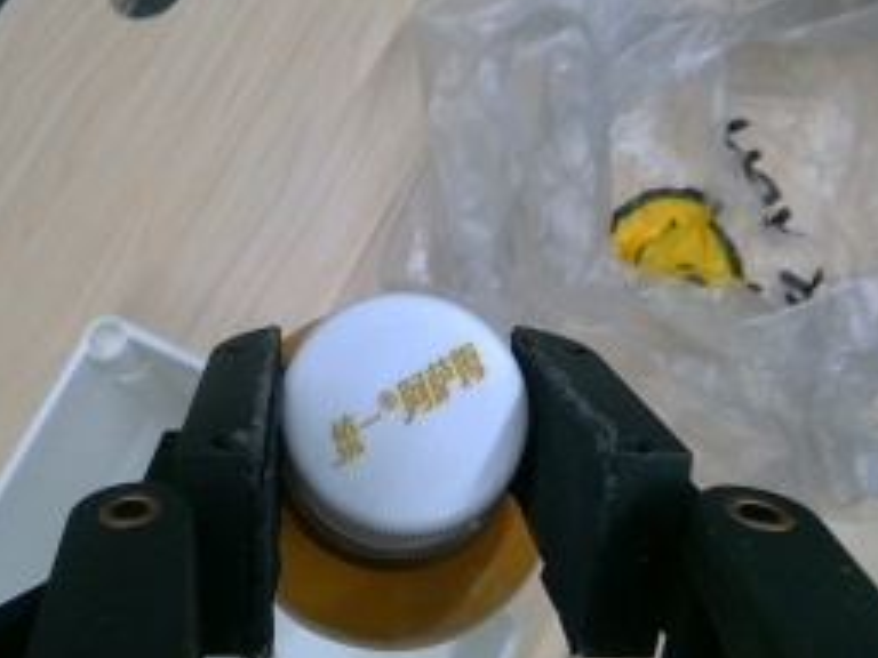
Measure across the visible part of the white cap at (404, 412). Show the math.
Real span ≈ 3.2 cm
Edge pixels: (404, 296), (404, 553)
Span in pixels = 553 - 296 = 257 px
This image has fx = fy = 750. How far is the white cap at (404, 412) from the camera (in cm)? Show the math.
Distance = focal length · real span / span in pixels = 750 · 3.2 / 257 = 9.3 cm
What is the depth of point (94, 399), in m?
0.326
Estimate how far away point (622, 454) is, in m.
0.073
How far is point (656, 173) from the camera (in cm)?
38.3
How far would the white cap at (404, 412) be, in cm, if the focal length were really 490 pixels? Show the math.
Distance = focal length · real span / span in pixels = 490 · 3.2 / 257 = 6.1 cm
